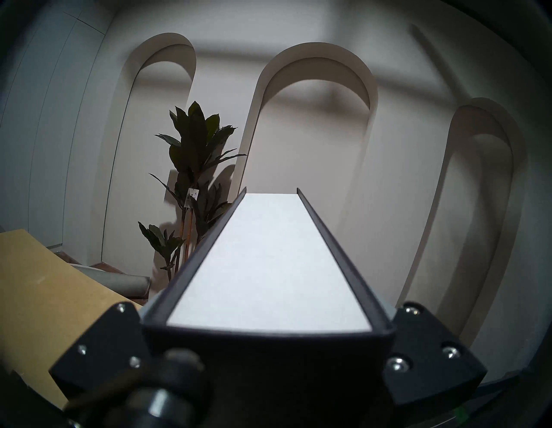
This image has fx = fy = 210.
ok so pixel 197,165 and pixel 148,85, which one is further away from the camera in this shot pixel 148,85
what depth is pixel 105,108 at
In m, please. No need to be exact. approx. 1.6 meters
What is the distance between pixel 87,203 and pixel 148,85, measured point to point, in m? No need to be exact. approx. 1.2 meters
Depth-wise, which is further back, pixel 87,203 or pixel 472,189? pixel 87,203
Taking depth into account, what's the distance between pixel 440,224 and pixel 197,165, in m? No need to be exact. approx. 1.7 meters
